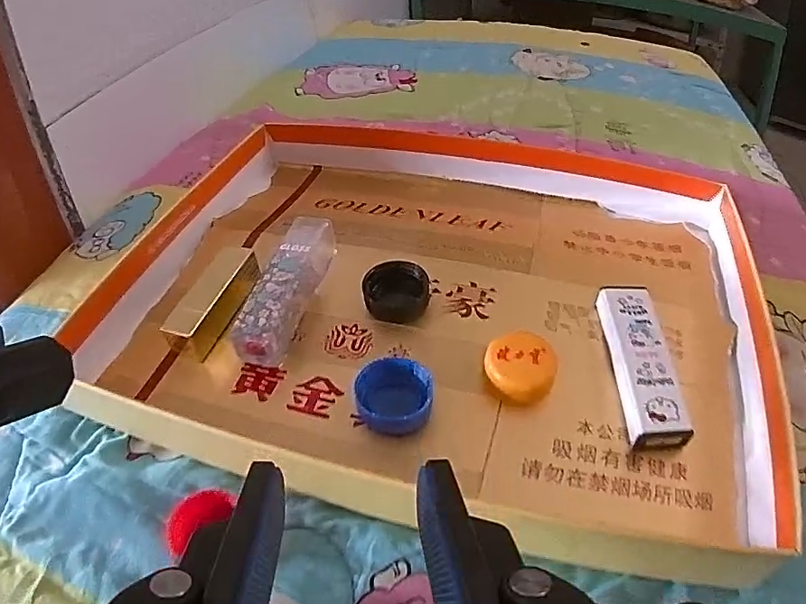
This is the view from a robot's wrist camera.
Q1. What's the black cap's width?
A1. Roughly 1.2 inches.

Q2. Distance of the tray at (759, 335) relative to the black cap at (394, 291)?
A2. Roughly 6.7 inches.

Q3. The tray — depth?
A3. Roughly 7.7 inches.

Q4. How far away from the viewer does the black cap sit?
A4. Roughly 9.9 inches.

